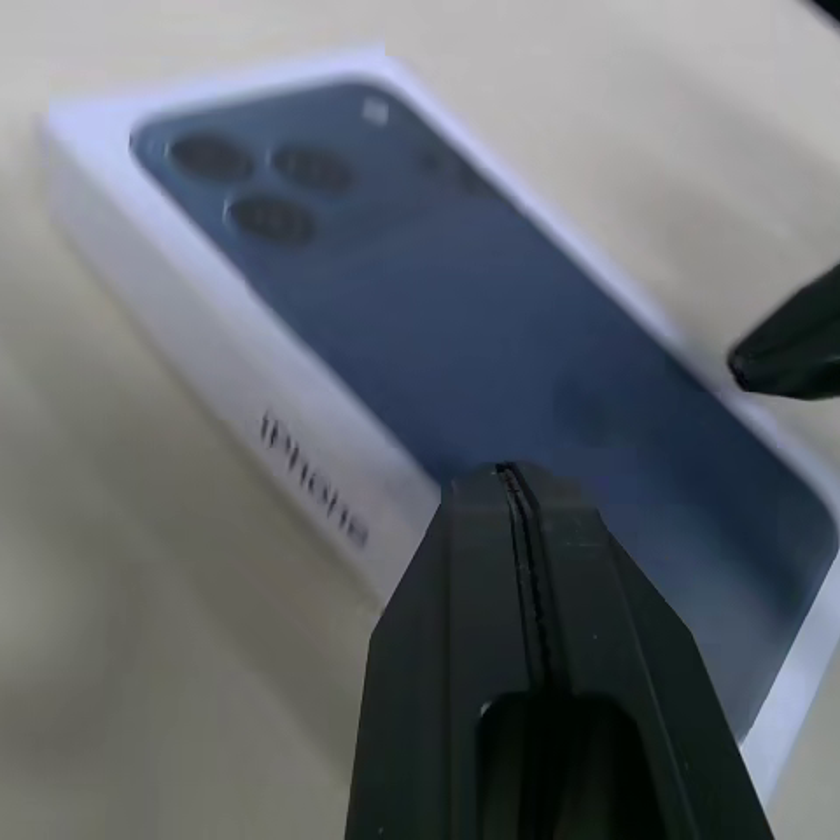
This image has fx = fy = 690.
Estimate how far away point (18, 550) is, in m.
0.110
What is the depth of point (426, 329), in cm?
12.6
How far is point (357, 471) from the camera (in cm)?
11.1
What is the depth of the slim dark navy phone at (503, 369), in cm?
13.4
